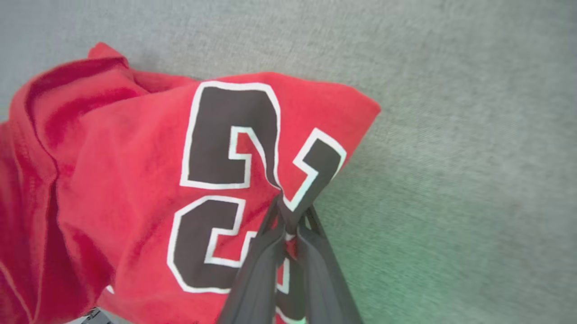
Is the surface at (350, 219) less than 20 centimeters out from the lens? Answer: yep
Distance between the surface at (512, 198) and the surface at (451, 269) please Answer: 4.2 centimeters
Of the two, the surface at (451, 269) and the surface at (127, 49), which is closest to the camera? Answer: the surface at (451, 269)
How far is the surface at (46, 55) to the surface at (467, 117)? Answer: 35.1 centimeters
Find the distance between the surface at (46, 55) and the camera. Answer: 20.7 centimeters
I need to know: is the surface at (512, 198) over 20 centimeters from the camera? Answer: nope
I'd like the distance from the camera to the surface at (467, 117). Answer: 10.3 centimeters
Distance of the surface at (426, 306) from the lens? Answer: 10.3 centimeters
